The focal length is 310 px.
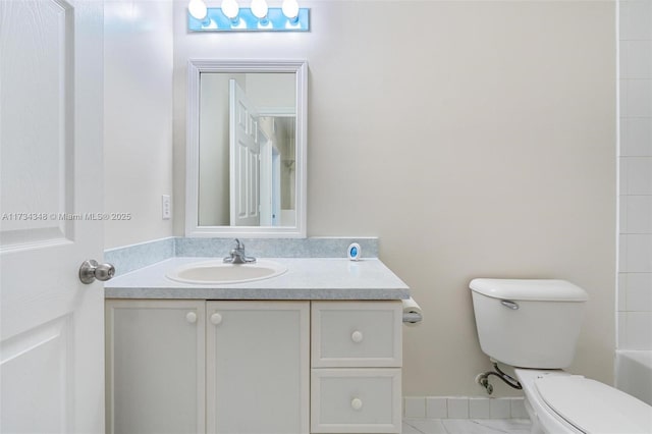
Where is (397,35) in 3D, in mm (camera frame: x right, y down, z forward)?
(341, -863, 1485)

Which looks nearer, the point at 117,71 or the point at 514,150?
the point at 117,71

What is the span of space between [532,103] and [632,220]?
71 cm

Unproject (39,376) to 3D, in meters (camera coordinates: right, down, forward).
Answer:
(-0.57, 0.32, 0.62)

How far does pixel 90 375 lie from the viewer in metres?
0.75

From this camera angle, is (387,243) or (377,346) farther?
(387,243)

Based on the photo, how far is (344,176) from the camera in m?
1.50

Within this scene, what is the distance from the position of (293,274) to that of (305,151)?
2.04ft

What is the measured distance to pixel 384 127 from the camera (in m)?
1.49

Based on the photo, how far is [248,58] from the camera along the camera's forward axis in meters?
1.49

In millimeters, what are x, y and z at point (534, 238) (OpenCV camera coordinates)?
(985, 104, 1479)

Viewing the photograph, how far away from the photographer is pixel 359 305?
950mm

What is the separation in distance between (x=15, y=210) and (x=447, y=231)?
4.82 ft

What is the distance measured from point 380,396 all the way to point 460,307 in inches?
28.9

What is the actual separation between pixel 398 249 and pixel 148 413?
1132mm

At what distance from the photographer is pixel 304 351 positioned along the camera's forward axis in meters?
0.94

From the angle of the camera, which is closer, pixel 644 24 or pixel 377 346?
pixel 377 346

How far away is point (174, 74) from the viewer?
1.50 meters

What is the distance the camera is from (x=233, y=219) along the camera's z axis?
151 centimetres

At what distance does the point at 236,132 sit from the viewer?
1497 mm

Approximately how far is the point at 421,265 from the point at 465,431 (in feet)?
2.48
